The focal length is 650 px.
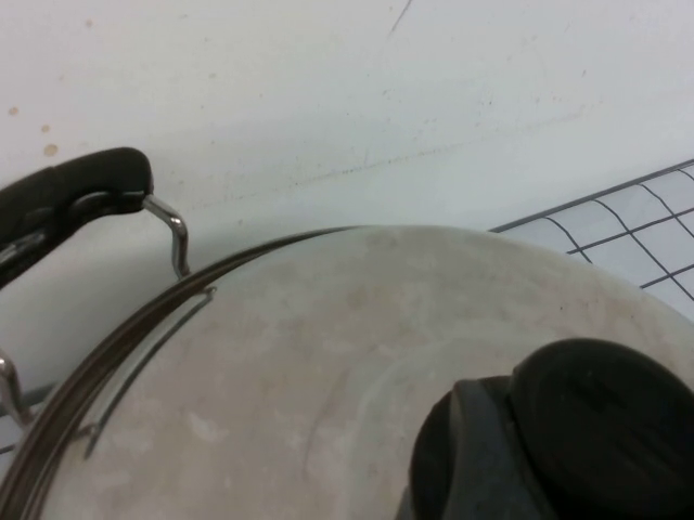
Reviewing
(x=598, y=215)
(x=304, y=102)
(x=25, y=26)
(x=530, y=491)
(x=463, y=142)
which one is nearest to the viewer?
(x=530, y=491)

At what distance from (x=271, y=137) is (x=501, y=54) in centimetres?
12.4

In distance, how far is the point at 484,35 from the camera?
31.1 cm

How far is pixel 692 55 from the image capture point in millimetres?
406

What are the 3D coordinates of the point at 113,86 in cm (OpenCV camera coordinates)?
(-8.3, -6.7, 24.0)

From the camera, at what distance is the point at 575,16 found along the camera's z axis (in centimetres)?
33.1

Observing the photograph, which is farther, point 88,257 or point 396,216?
point 396,216

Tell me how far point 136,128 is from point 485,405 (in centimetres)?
20.1

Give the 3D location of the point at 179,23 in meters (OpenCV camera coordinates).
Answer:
(-0.058, -0.087, 0.234)

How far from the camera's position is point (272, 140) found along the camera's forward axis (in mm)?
295

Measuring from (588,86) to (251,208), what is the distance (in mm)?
208

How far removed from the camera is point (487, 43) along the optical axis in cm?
31.6

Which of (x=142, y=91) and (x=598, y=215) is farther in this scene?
(x=598, y=215)

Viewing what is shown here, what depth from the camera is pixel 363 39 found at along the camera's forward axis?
0.914 feet

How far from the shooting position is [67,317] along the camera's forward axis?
0.330m

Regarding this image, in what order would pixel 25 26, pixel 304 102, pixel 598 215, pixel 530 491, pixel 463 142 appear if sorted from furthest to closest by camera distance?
pixel 598 215 > pixel 463 142 > pixel 304 102 > pixel 25 26 > pixel 530 491

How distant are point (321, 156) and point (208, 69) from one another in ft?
0.260

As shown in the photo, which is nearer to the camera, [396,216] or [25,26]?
[25,26]

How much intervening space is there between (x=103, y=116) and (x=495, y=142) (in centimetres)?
21.9

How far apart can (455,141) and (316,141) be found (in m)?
0.090

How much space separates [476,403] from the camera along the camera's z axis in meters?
0.102

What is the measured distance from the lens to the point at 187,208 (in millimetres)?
299

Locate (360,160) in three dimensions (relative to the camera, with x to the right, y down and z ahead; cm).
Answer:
(0.9, -5.5, 33.4)
